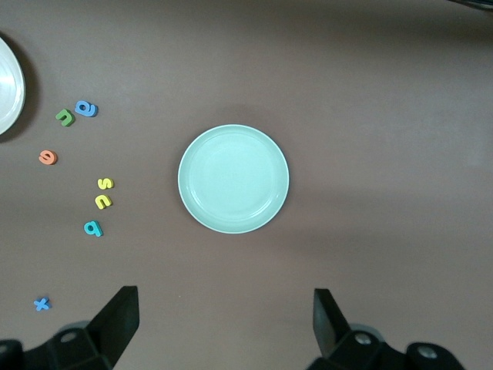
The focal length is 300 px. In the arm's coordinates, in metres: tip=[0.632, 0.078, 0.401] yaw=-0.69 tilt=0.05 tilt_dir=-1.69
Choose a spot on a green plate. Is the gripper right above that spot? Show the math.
Green plate: pixel (234, 179)
Going straight down, the gripper lands at: (235, 185)
Error right in the image ≈ -0.001 m
Error up in the image ≈ 0.012 m
Image right, in the arm's axes = (cos(yaw), sin(yaw)) = (cos(-0.69), sin(-0.69)) = (0.771, -0.637)
Image up, in the arm's axes = (-sin(yaw), cos(yaw)) = (0.637, 0.771)
Move = error right × image right + error up × image up = -0.001 × (0.771, -0.637) + 0.012 × (0.637, 0.771) = (0.007, 0.010) m
Goal = tip + move = (0.632, 0.078) + (0.007, 0.010) = (0.639, 0.088) m
Length of the move = √(0.007² + 0.010²) = 0.012 m
Lined up (within 0.02 m)? 0.012 < 0.02, so yes
